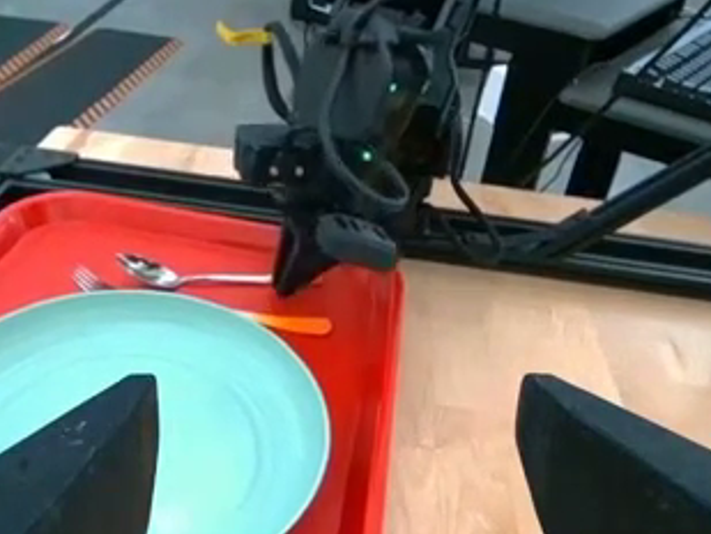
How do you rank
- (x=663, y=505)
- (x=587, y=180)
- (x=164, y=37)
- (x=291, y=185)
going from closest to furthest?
(x=663, y=505) → (x=291, y=185) → (x=587, y=180) → (x=164, y=37)

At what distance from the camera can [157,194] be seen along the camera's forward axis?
70.6 centimetres

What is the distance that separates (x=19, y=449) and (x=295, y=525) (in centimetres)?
37.0

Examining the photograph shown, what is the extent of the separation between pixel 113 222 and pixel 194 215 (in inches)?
2.98

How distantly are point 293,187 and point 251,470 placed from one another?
0.192 meters

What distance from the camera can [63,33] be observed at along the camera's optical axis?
139.19 inches

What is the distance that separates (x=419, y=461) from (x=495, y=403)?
0.087 metres

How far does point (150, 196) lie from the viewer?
698mm

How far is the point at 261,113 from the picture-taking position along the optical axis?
300.6 cm

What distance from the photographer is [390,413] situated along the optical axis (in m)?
0.481

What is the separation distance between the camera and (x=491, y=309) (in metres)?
0.641

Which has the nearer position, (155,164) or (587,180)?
(155,164)

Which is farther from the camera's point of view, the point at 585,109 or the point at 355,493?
the point at 585,109

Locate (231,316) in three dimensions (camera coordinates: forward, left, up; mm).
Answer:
(524, 89, -35)

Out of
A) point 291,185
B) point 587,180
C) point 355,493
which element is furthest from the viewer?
point 587,180

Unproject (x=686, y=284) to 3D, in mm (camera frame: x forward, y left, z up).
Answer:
(698, -292, -16)

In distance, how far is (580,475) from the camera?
0.091 metres

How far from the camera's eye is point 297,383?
0.481 meters

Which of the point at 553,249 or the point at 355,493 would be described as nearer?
the point at 355,493

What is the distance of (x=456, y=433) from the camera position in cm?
50.8

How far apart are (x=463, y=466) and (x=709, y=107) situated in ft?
1.958

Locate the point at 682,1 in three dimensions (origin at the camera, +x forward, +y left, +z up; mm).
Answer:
(1162, -476, 390)

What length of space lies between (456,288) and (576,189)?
1.509ft
